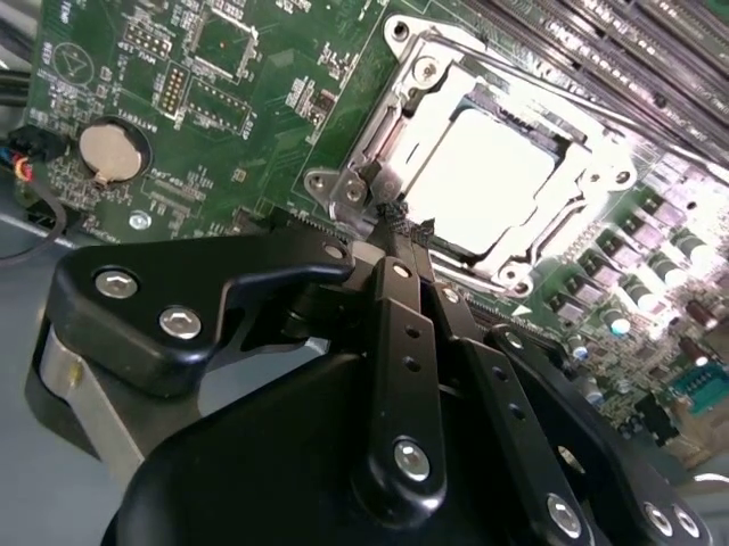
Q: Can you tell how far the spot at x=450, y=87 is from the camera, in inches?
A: 5.4
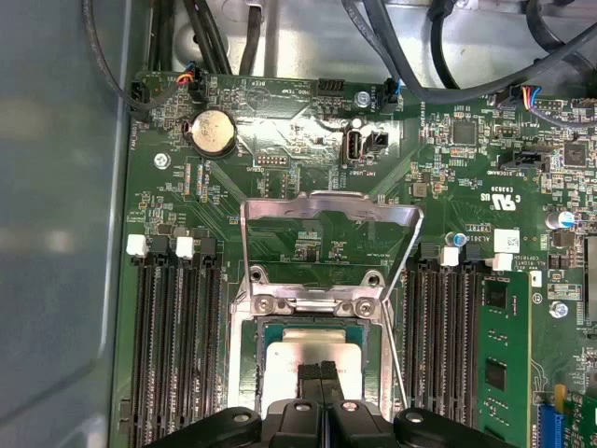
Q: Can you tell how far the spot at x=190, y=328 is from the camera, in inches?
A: 6.6
